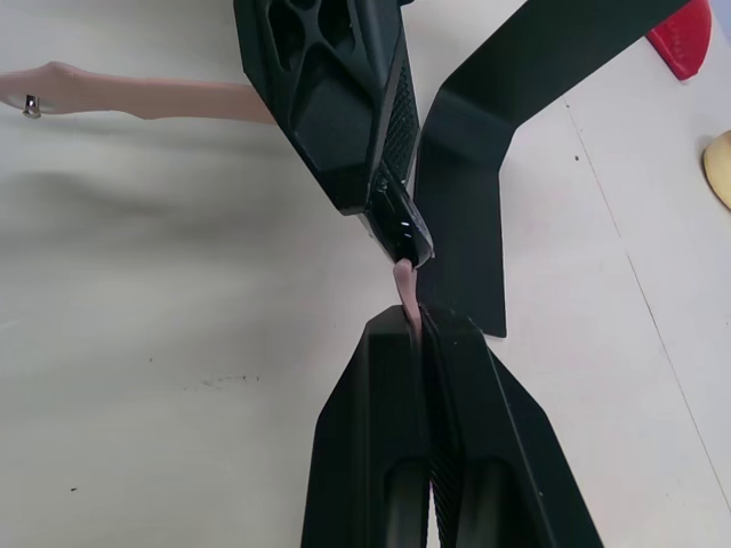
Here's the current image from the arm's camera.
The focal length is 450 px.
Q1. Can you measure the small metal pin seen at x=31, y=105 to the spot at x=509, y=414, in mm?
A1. 150 mm

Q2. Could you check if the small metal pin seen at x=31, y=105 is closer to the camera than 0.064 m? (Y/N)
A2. N

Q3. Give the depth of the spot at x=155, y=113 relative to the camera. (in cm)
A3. 14.2 cm

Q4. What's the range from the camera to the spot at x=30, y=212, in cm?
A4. 13.1 cm

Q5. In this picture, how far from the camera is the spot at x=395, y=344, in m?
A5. 0.074 m

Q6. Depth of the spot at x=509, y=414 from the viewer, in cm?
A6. 6.4 cm

